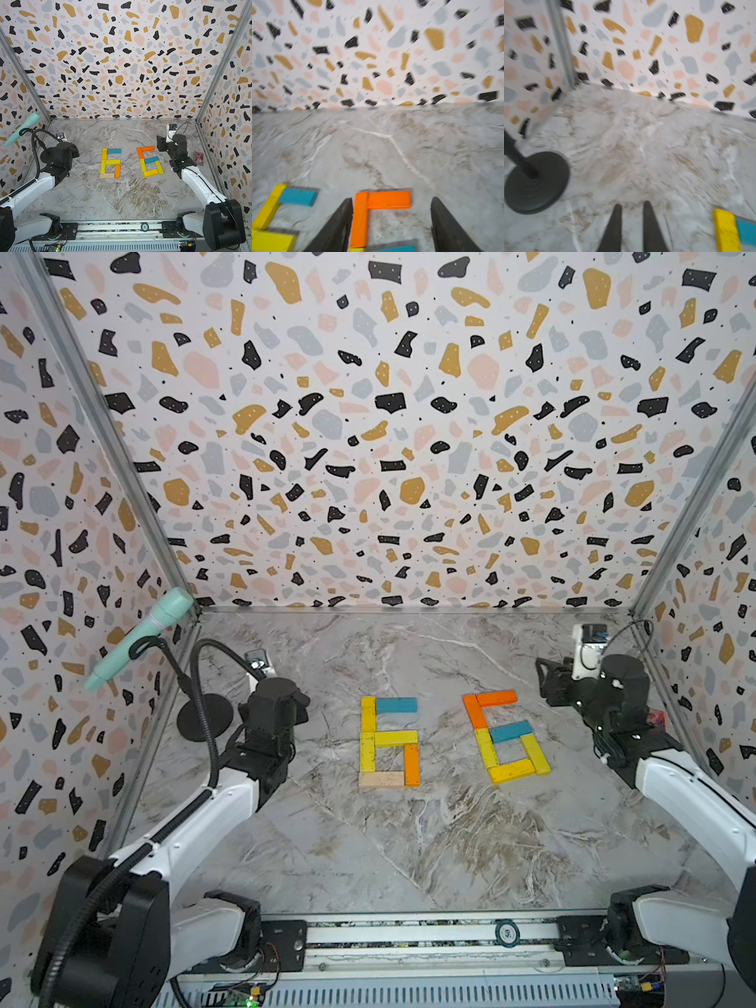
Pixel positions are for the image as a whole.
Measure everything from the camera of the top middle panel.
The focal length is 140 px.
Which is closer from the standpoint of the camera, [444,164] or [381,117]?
[444,164]

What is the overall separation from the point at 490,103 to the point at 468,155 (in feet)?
0.676

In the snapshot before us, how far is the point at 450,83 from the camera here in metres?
0.416

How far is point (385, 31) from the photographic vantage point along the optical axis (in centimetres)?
37.2

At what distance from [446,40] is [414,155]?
28.8cm

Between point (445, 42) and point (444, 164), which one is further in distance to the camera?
point (445, 42)

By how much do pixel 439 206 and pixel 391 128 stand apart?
359 mm

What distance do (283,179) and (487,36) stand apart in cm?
63.5

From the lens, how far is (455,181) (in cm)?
28.9

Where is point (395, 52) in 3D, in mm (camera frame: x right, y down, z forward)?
(53, -197, 401)

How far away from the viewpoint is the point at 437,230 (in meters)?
0.078

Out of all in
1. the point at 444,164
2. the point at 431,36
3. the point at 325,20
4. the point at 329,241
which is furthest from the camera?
the point at 325,20

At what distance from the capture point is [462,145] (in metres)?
0.337

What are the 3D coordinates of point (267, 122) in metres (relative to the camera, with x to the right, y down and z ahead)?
(-0.458, -0.012, 0.641)

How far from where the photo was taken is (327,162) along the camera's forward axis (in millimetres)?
420

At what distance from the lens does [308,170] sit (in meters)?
0.418

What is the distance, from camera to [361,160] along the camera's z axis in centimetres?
39.3
